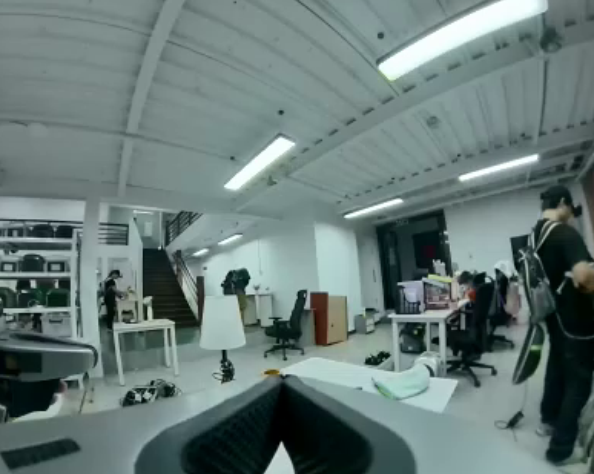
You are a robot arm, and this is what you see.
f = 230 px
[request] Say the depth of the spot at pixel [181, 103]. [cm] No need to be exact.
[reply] 190 centimetres
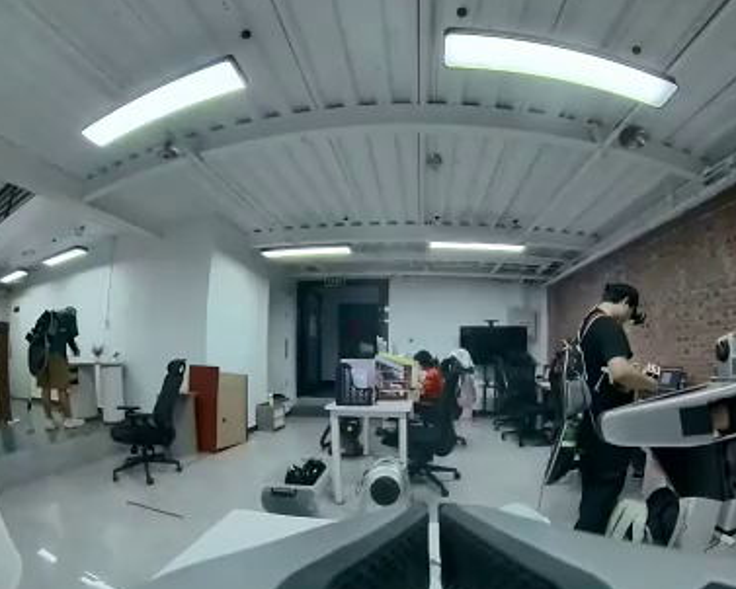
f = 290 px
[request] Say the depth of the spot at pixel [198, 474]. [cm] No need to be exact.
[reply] 230 centimetres
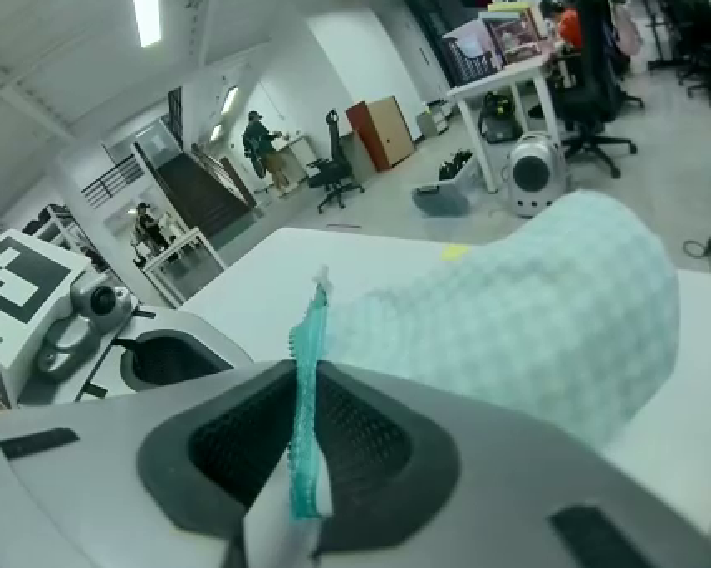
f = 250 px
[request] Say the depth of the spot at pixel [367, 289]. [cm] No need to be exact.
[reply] 27 centimetres
